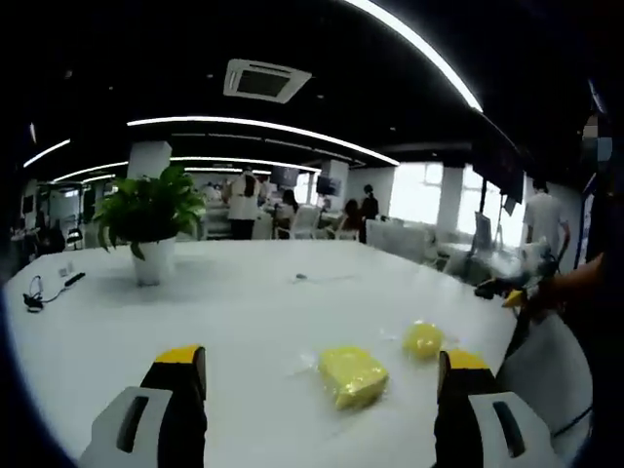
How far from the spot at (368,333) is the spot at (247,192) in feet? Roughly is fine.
About 8 feet, straight-line.
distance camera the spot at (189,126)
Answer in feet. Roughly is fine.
Around 11 feet.
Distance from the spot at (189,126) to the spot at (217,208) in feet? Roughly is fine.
~9 feet
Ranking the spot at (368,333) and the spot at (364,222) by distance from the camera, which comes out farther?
The spot at (364,222).
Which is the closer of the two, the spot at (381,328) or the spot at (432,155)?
The spot at (381,328), I think.
